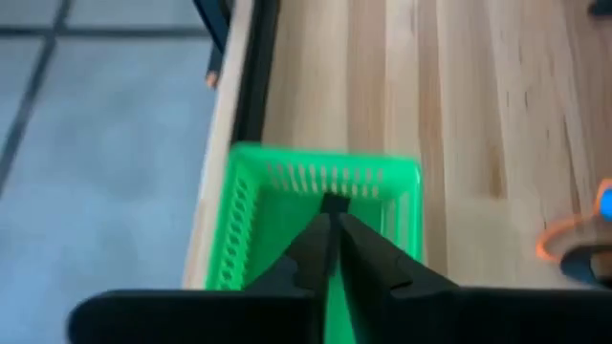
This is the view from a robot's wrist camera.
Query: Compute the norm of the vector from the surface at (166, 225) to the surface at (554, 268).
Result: 111.8 cm
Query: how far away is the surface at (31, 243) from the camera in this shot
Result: 113.8 cm
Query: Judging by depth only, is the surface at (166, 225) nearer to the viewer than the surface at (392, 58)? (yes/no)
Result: no
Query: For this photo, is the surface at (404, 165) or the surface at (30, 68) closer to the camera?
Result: the surface at (404, 165)
